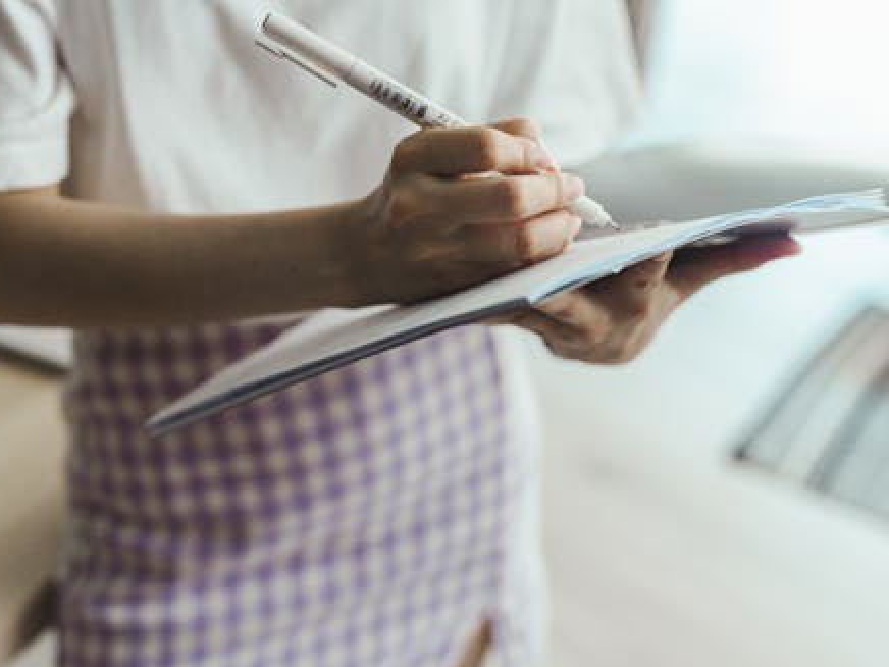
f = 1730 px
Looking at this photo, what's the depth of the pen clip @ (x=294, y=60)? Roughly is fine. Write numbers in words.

twenty-four inches

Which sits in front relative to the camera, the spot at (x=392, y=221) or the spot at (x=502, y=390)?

the spot at (x=392, y=221)

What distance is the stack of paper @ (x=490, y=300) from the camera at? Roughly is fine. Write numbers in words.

twenty-two inches

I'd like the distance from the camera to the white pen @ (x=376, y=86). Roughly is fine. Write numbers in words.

twenty-four inches

